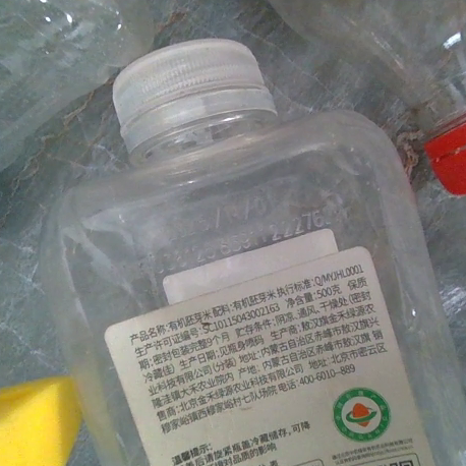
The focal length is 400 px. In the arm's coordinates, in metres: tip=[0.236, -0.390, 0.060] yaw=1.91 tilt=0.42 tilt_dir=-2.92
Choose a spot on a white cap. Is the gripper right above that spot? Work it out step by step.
White cap: at (188, 81)
Spot straight below the gripper: (273, 386)
Error right in the image: about -0.017 m
Error up in the image: about 0.071 m
Image right, in the arm's axes = (cos(yaw), sin(yaw)) = (cos(1.91), sin(1.91)) = (-0.333, 0.943)
Image up, in the arm's axes = (-sin(yaw), cos(yaw)) = (-0.943, -0.333)
Move = error right * image right + error up * image up = -0.017 * (-0.333, 0.943) + 0.071 * (-0.943, -0.333) = (-0.061, -0.040) m
Target = tip + move = (0.236, -0.390) + (-0.061, -0.040) = (0.175, -0.430) m
Distance to move = sqrt((-0.061)^2 + (-0.040)^2) = 0.073 m
Lined up (within 0.02 m)? 0.073 >= 0.02, so no
